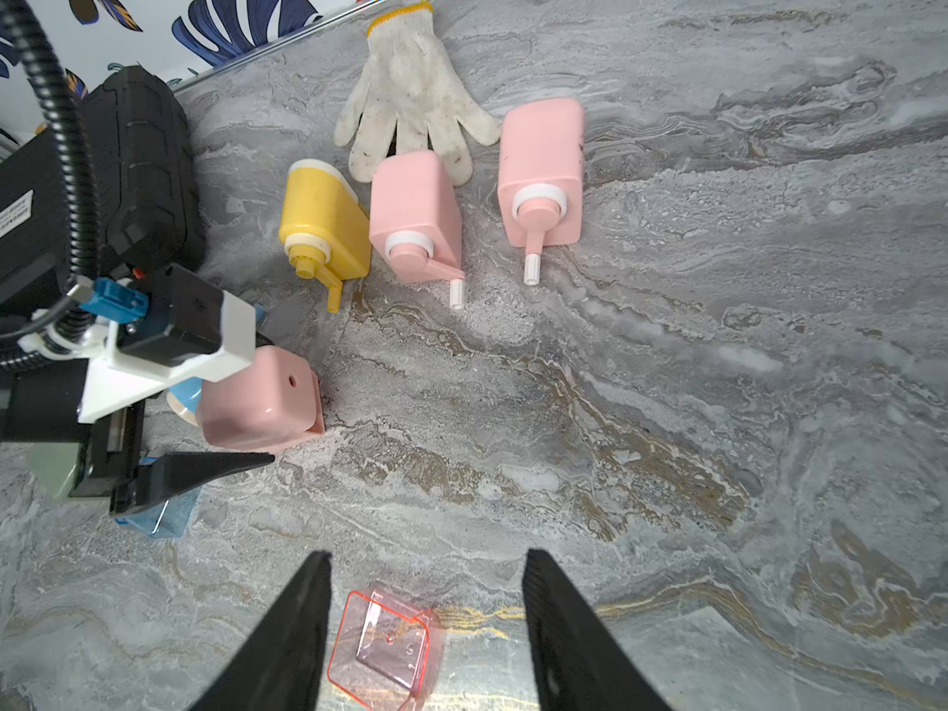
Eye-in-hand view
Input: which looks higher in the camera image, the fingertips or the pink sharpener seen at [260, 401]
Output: The pink sharpener seen at [260, 401].
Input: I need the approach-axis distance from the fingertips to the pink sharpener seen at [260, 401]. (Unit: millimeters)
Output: 163mm.
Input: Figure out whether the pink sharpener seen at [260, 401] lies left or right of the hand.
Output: Left.
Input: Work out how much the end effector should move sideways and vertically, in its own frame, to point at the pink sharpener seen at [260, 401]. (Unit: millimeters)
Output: Left by 117mm, down by 63mm.
